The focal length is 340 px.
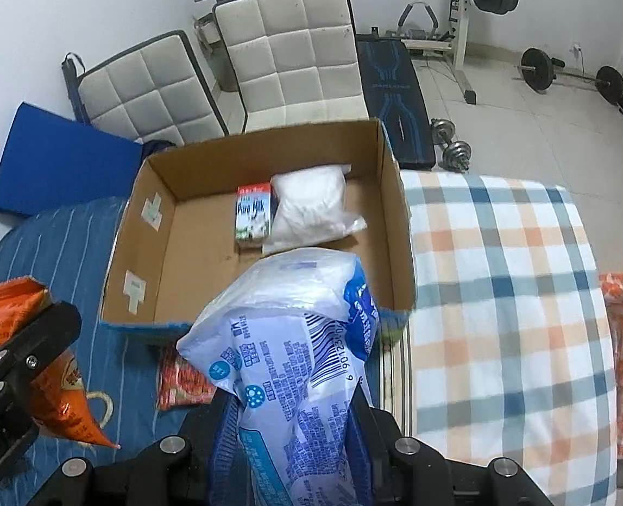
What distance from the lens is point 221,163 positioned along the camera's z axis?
0.444 metres

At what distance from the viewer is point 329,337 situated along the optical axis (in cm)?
9.2

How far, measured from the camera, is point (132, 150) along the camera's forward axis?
2.798ft

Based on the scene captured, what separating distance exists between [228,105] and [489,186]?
1.619 meters

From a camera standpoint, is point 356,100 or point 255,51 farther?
point 356,100

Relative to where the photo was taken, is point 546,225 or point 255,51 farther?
point 255,51

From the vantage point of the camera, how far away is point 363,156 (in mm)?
436

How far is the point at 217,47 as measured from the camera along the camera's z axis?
5.248 ft

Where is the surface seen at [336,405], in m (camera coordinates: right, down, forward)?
(0.008, 0.044, 0.089)

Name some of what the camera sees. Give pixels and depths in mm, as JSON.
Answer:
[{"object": "blue striped quilt", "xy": [63, 253], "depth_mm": 485}, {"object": "checked blanket", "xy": [502, 307], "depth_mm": 359}, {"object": "carton", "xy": [251, 213], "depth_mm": 435}, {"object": "pouch", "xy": [309, 209], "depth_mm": 391}, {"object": "small red-orange packet", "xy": [182, 383], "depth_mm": 349}]

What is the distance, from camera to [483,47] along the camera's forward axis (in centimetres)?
169.9

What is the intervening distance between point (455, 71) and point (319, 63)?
1.216 metres

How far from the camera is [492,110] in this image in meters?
1.511

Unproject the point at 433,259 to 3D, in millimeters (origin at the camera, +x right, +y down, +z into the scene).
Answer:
(154, 5, 403)

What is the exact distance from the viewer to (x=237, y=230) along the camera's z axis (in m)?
0.427

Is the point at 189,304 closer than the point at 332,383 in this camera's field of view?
No

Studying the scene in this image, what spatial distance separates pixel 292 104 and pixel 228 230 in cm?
73.6

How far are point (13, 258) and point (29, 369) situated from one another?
628mm
